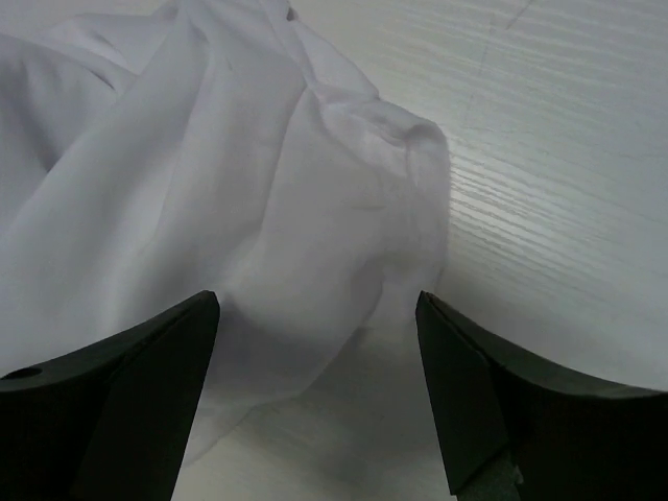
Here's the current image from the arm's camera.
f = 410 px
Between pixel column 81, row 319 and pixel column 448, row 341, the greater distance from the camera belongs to pixel column 81, row 319.
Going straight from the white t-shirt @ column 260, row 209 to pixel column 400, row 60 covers 8.6cm.
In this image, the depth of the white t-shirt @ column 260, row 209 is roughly 15.0cm.
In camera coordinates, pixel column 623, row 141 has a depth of 15.3cm.
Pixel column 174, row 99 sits 14.8cm from the camera.
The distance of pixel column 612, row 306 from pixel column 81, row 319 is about 19.8cm.
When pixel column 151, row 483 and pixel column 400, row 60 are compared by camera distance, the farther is pixel column 400, row 60.
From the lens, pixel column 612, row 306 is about 15.7cm away.
